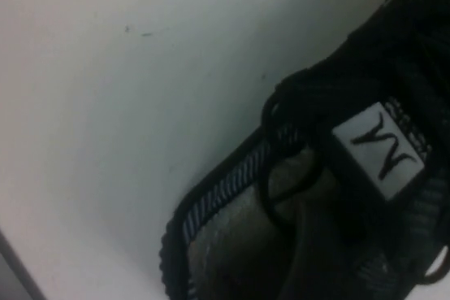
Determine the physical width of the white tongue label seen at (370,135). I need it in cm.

2.7 cm.

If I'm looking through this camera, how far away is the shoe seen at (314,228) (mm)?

100 mm.

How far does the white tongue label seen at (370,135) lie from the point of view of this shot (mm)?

159 mm.

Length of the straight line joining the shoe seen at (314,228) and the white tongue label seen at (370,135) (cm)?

6.9 cm.

